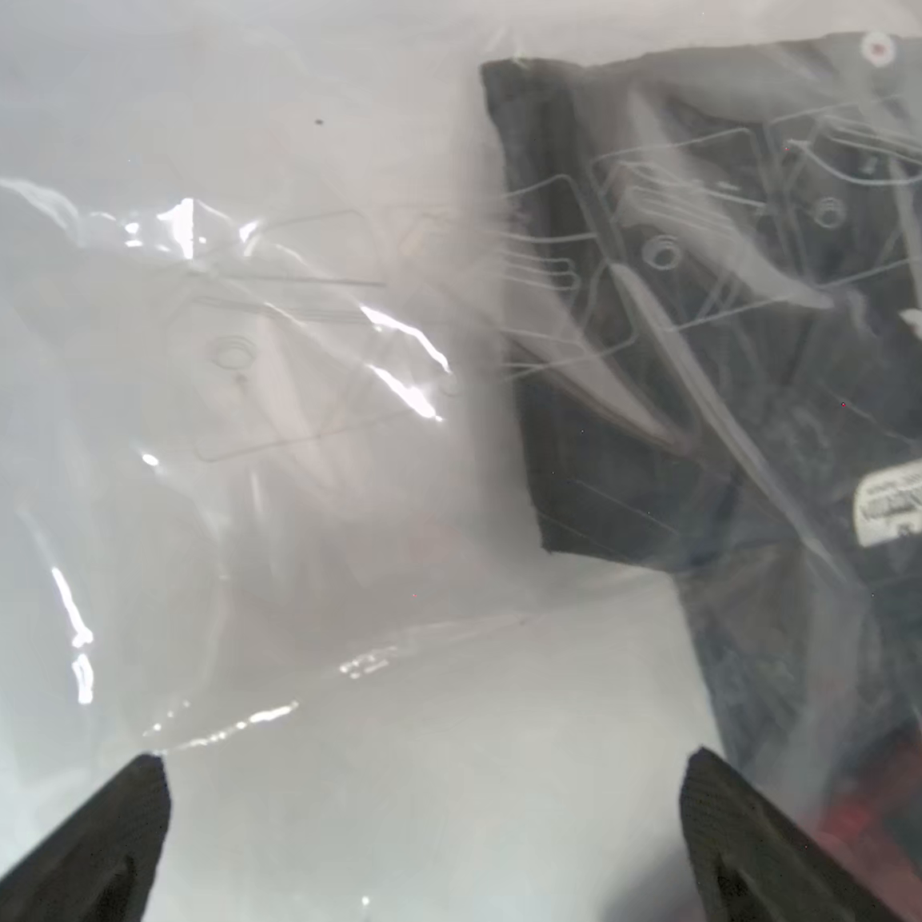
<question>Straight-line distance, gripper fingertips to the sheeny white label @ (900,494) (inches)?</question>
<answer>6.3 inches</answer>
